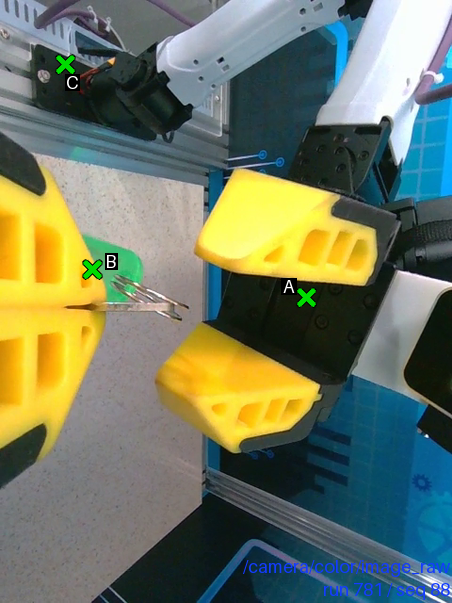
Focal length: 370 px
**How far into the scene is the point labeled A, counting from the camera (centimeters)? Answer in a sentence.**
It's about 16.3 cm away.

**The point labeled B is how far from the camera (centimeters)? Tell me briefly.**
Roughly 8.2 cm from the viewpoint.

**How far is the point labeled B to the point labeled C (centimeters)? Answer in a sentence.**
I get 50.9 cm.

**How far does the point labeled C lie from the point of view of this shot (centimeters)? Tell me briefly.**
Close to 46.1 cm.

